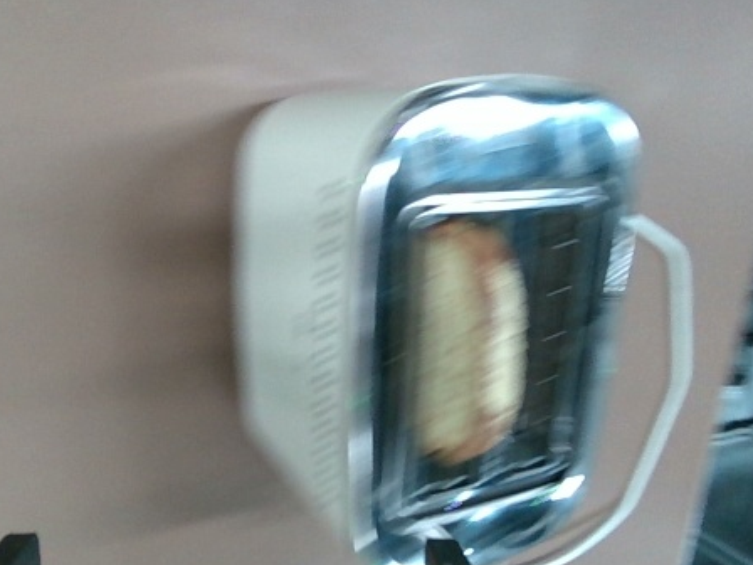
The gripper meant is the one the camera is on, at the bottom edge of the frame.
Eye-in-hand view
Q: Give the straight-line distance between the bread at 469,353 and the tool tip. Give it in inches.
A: 7.0in
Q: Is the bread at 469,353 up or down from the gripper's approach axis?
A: up
